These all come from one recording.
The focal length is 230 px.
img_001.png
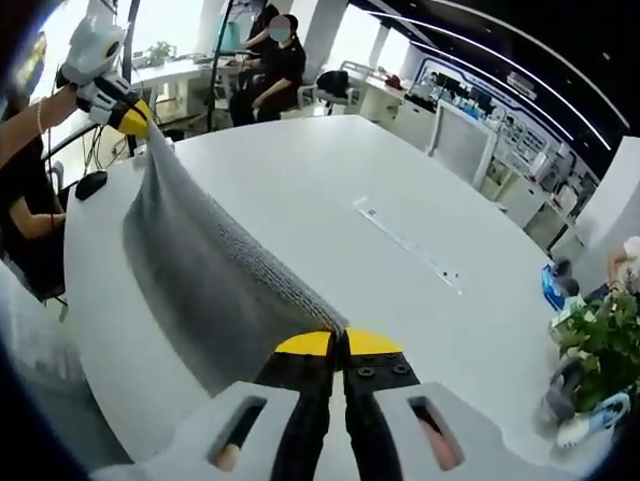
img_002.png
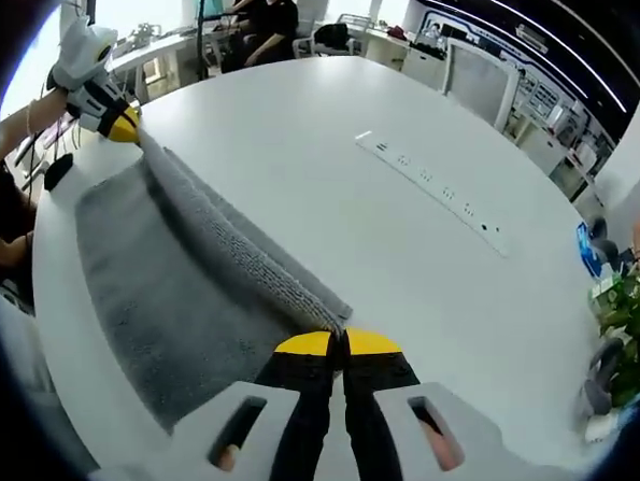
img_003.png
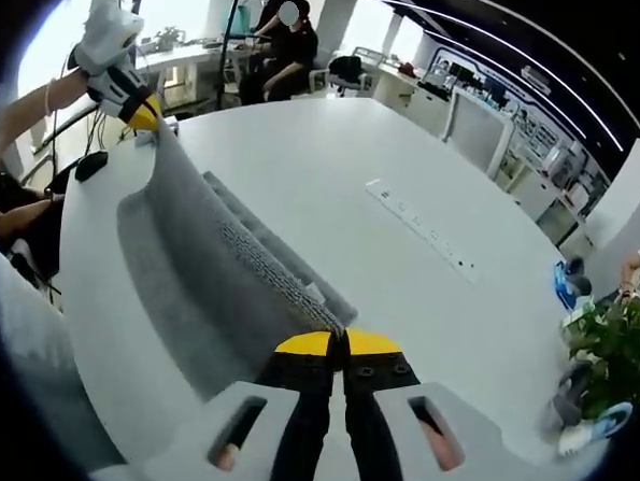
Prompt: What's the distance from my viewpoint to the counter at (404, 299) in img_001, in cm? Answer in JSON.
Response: {"estimate_cm": 33.8}

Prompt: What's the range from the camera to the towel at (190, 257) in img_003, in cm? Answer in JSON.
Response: {"estimate_cm": 19.7}

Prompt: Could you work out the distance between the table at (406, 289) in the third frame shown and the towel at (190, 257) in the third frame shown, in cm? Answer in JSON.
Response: {"estimate_cm": 27.3}

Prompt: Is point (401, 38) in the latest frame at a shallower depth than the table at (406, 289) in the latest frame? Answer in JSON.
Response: {"estimate": false}

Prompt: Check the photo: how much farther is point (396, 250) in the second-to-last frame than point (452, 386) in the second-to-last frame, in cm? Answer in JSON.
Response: {"estimate_cm": 7.4}

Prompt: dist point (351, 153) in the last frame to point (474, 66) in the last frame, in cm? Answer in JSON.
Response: {"estimate_cm": 662.8}

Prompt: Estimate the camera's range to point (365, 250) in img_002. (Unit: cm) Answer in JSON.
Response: {"estimate_cm": 22.2}

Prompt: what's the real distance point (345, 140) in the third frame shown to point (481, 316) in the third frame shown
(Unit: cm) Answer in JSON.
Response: {"estimate_cm": 50.4}

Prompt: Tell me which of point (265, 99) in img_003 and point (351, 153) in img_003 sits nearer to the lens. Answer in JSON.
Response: {"estimate": "point (351, 153) in img_003"}

